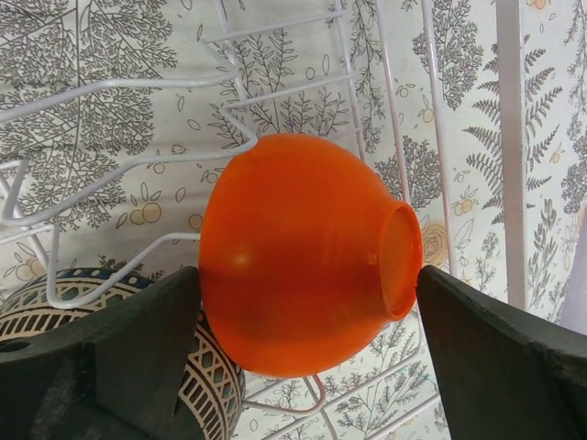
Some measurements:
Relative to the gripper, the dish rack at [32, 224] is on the left.
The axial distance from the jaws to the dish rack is 0.041 meters.
